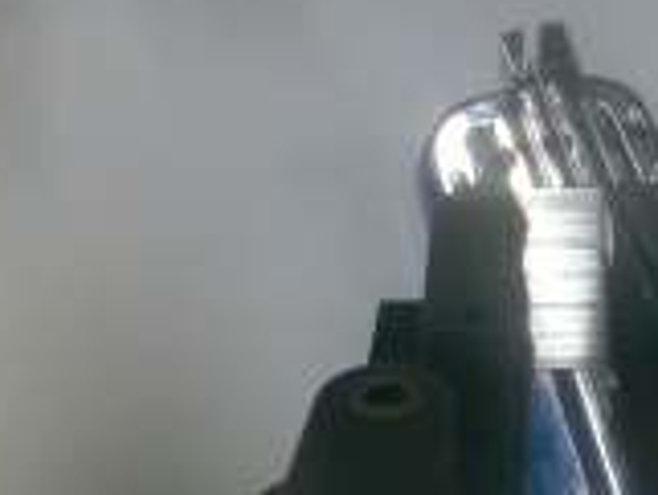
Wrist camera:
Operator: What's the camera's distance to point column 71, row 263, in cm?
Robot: Looks like 22.5 cm.
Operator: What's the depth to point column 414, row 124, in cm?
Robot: Close to 22.9 cm.
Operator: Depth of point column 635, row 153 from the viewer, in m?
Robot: It's roughly 0.190 m from the lens.
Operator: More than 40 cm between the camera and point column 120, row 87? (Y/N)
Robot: N.
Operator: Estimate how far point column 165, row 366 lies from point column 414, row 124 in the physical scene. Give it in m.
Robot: About 0.084 m, straight-line.
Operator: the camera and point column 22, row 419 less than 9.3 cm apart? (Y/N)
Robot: N.
